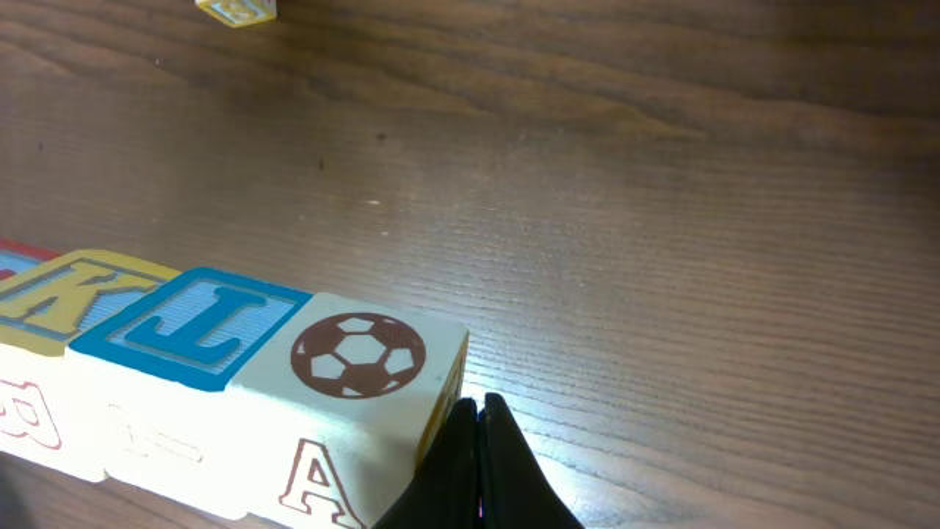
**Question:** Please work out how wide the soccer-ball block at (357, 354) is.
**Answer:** 24 millimetres

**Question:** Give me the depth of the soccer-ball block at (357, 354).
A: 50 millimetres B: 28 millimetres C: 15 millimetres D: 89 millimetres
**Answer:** D: 89 millimetres

